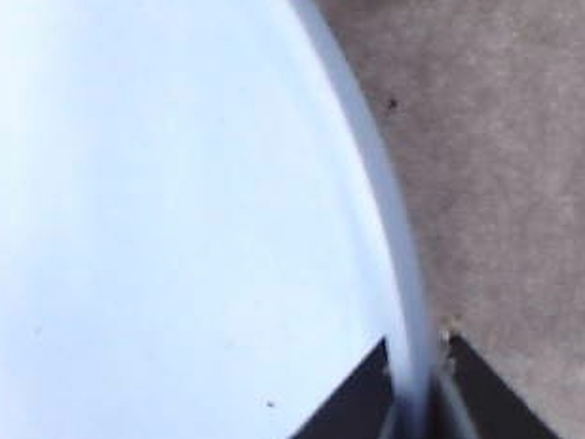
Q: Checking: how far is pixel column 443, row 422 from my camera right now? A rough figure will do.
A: 113 mm
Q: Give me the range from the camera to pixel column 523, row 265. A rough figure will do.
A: 266 mm
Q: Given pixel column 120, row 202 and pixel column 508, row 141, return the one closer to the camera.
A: pixel column 120, row 202
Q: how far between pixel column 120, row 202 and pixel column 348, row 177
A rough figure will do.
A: 88 mm
